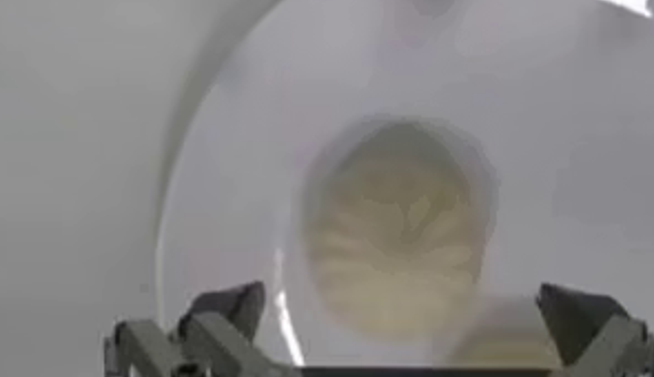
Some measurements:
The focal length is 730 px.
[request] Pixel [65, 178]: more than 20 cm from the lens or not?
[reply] Yep.
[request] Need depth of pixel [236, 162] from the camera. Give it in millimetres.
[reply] 328 mm.
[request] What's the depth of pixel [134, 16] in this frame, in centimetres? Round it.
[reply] 33 cm.
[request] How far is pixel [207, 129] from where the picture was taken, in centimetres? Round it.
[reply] 32 cm.
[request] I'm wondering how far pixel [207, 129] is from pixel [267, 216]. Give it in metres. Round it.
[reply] 0.05 m.
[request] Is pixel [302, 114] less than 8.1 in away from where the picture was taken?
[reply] Nope.
